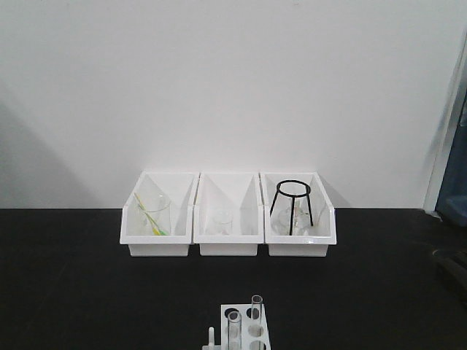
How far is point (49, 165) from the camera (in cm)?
96.3
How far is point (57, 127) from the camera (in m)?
0.920
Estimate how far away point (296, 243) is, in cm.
78.4
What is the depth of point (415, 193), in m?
0.997
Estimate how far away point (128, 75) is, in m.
0.866
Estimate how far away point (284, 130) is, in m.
0.915
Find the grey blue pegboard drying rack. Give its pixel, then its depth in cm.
(452, 204), 93.7 cm
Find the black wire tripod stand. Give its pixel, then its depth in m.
(304, 195), 0.970 m
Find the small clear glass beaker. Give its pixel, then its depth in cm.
(223, 221), 93.1 cm
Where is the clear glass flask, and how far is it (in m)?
(301, 217), 0.900 m
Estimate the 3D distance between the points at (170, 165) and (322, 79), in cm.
44.6
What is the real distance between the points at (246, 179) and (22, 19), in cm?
64.3
